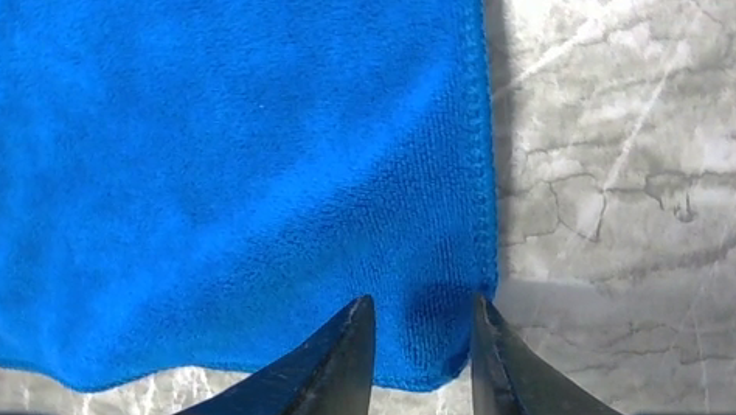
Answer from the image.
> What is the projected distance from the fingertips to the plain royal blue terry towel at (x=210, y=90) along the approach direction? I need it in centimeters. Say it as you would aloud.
six centimetres
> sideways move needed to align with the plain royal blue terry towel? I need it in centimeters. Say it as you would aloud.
left: six centimetres
